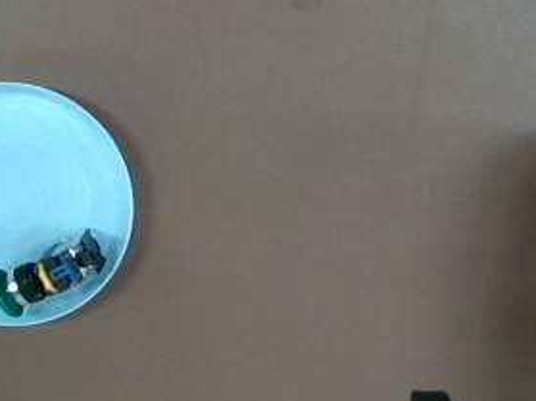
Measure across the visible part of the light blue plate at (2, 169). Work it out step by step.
Real size ~ 18.3 cm
Edge pixels: (10, 83), (10, 325)
Apparent size = 325 - 83 = 242 px
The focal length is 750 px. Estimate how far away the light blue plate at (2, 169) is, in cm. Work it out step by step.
Depth = focal length * real size / apparent size = 750 * 18.3 / 242 = 56.7 cm
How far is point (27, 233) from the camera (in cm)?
57.3
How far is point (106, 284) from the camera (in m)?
0.577
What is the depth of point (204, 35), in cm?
56.0
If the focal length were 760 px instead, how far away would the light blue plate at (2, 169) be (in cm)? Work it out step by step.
Depth = focal length * real size / apparent size = 760 * 18.3 / 242 = 57.5 cm
